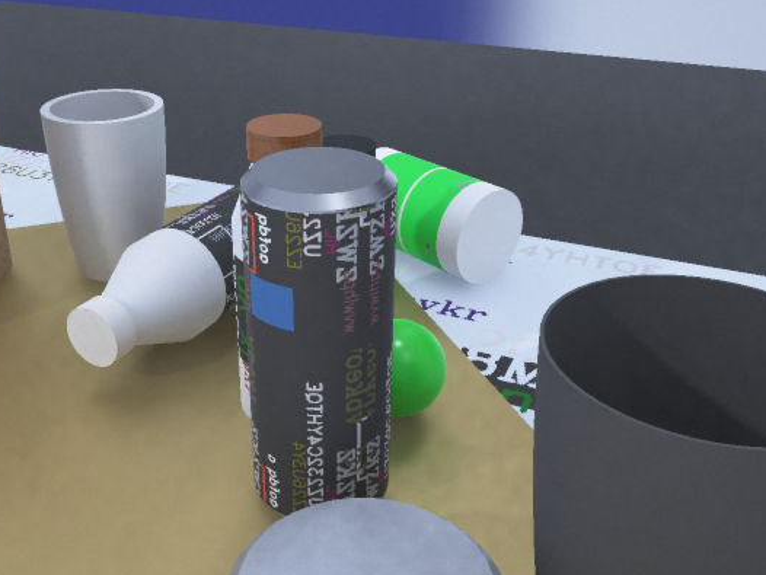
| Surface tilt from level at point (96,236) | 83 deg |
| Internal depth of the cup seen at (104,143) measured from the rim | 8.9cm |
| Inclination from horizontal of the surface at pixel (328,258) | 90 deg |
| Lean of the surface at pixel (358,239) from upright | 0 deg |
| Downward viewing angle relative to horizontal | 28 deg |
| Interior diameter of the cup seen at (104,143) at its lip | 5.7cm |
